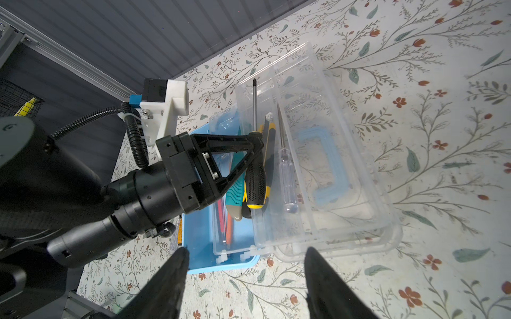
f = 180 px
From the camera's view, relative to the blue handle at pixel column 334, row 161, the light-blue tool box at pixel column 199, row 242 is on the left.
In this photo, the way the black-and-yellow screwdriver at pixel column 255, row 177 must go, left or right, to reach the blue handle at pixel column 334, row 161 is right.
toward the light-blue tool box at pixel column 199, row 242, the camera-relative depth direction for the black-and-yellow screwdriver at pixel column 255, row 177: farther
